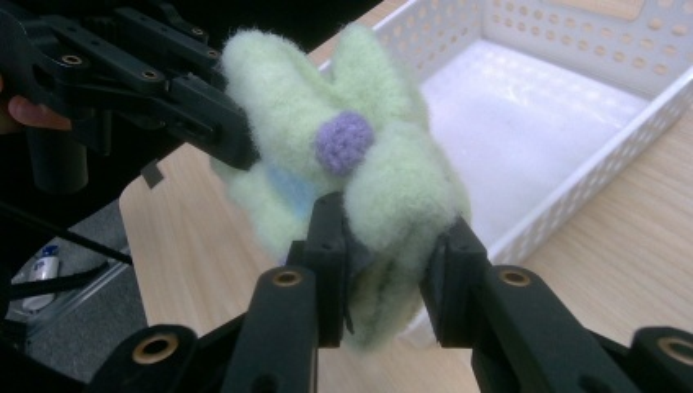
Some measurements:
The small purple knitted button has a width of 15 millimetres.
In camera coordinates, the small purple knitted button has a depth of 84 millimetres.
